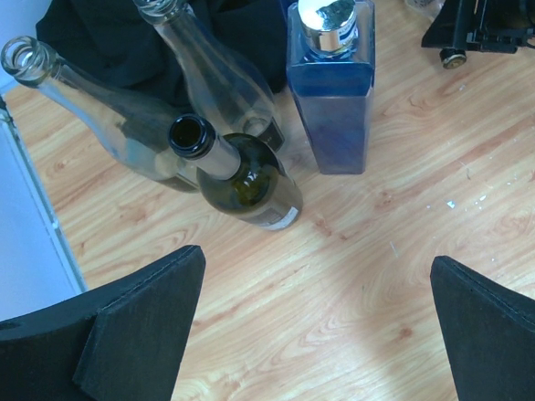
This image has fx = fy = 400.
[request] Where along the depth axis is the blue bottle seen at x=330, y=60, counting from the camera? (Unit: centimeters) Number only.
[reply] 25.7
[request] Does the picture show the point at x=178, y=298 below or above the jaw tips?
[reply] below
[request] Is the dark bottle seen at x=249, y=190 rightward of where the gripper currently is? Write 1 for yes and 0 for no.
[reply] 0
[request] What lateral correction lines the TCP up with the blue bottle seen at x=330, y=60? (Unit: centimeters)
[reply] 0.7 to the right
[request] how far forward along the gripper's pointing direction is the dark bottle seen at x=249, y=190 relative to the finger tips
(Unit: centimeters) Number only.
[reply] 14.3
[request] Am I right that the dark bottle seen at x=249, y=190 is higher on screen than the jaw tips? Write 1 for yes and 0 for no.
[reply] 1
